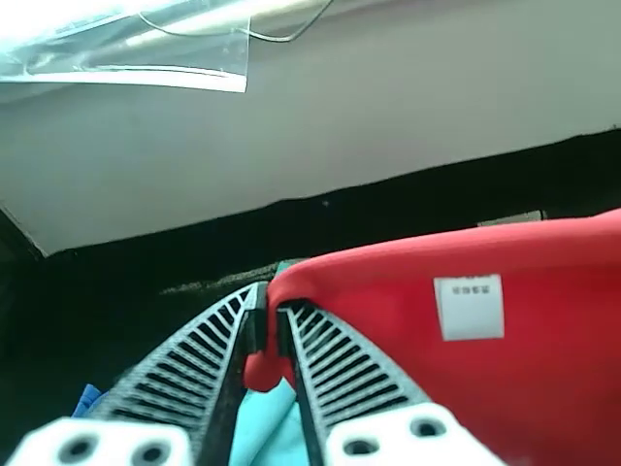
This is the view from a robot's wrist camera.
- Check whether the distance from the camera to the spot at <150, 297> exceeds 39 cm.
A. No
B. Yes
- B. Yes
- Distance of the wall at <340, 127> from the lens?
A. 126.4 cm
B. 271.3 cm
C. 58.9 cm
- C. 58.9 cm
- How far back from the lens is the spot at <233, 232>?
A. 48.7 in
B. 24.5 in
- B. 24.5 in
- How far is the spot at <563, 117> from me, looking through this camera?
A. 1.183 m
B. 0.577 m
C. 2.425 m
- B. 0.577 m
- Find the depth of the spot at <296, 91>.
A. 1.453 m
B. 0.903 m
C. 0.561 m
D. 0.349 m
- C. 0.561 m
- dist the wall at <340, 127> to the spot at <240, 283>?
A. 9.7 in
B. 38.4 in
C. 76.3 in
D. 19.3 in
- A. 9.7 in
